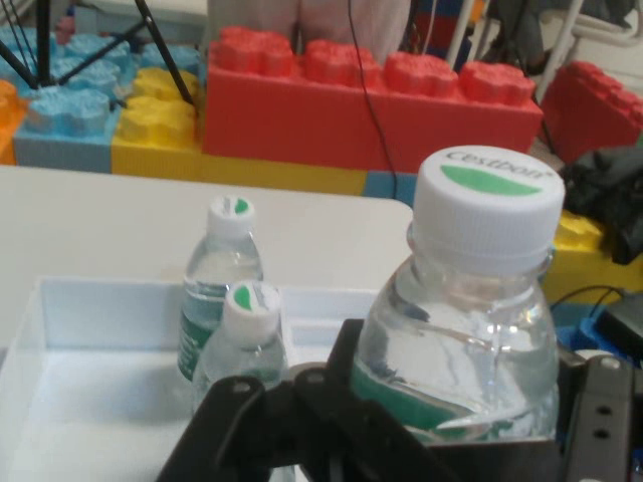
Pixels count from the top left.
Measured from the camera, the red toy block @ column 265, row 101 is 101.4cm away.
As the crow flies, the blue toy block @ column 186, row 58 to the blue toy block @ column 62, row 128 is 38.5cm.
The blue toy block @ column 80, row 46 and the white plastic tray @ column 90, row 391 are 96.4cm apart.
